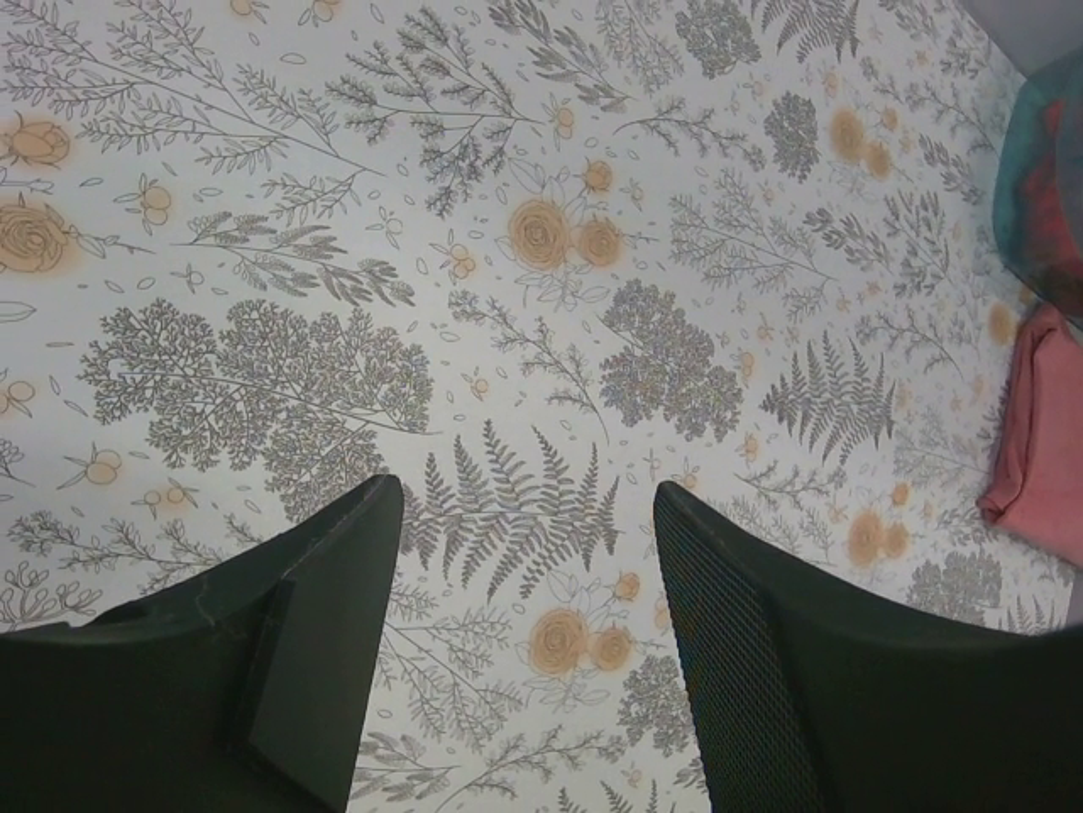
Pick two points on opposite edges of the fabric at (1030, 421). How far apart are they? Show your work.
Actual size ≈ 20.6 cm
Edges: (1030, 320), (1030, 539)
Apparent size = 539 - 320 = 219 px
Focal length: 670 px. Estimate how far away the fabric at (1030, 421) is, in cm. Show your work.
Depth = focal length * actual size / apparent size = 670 * 20.6 / 219 = 63.0 cm
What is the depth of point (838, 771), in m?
0.063
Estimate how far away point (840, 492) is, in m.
0.513
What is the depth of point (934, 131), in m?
0.555
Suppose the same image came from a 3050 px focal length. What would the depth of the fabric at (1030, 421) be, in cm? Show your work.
Depth = focal length * actual size / apparent size = 3050 * 20.6 / 219 = 286.9 cm
